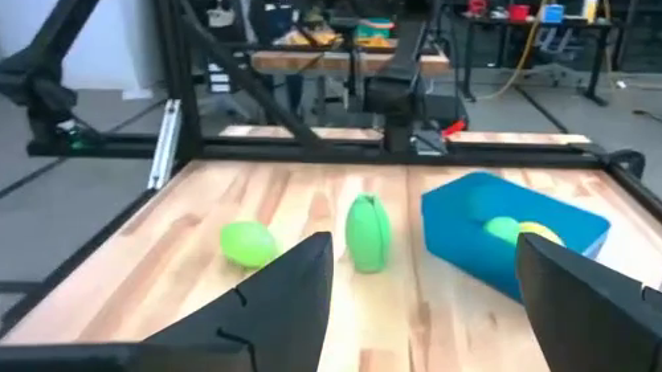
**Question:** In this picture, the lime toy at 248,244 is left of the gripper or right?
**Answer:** left

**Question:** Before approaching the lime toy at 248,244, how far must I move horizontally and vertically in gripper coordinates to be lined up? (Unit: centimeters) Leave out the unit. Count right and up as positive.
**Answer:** (-17.0, -17.5)

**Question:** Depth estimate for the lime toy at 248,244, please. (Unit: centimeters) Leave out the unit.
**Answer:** 46.5

